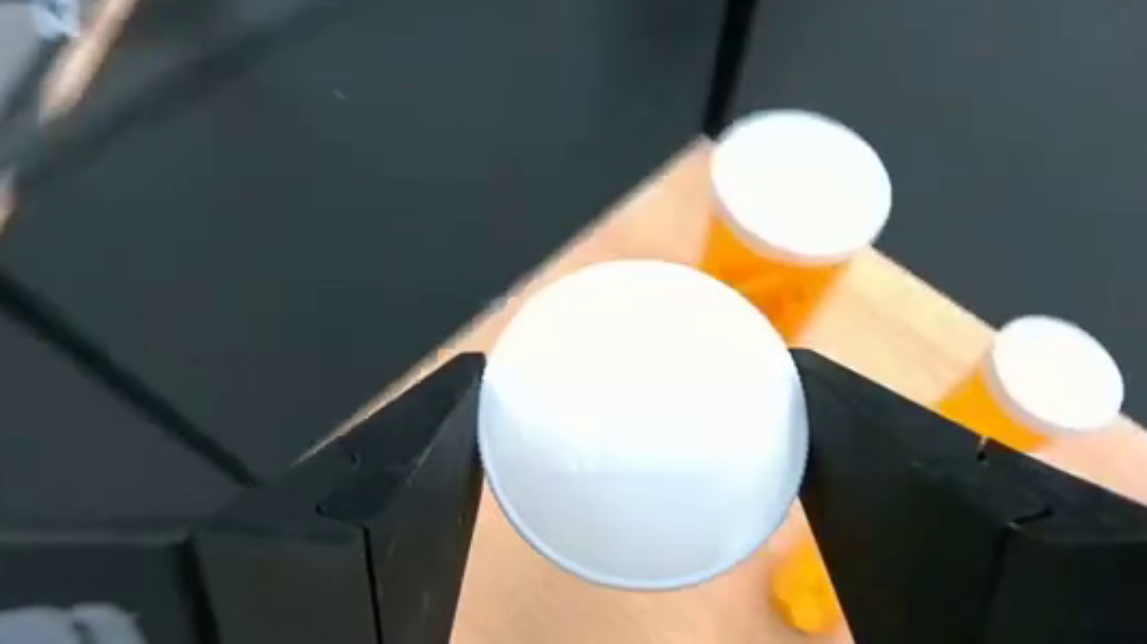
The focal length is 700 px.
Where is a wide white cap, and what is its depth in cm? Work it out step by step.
Position in the image: (645, 419)
Edges: (478, 426), (807, 426)
Span in pixels = 807 - 478 = 329 px
Actual span: about 4.4 cm
Distance from the camera = focal length * actual span / span in pixels = 700 * 4.4 / 329 = 9.4 cm
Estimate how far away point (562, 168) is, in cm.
33.1
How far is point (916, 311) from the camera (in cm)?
23.4
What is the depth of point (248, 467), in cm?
25.4
